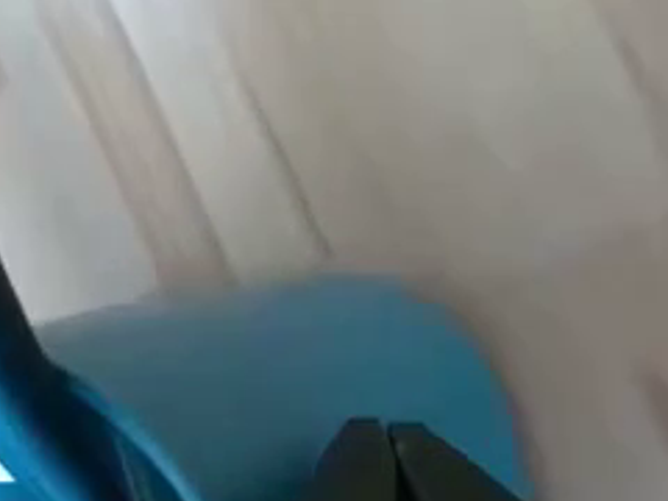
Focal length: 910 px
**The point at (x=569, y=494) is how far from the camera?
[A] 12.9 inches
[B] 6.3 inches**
B

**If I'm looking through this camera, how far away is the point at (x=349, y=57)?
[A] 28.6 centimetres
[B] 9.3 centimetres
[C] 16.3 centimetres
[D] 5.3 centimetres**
C

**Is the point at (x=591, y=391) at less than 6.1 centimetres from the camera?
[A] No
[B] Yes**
A

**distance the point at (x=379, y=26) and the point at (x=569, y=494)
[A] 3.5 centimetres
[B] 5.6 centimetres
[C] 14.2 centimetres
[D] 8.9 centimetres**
D

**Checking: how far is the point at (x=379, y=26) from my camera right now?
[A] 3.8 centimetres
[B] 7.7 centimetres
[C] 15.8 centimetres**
C

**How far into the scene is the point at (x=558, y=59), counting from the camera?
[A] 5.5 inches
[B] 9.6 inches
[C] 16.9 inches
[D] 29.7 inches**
A

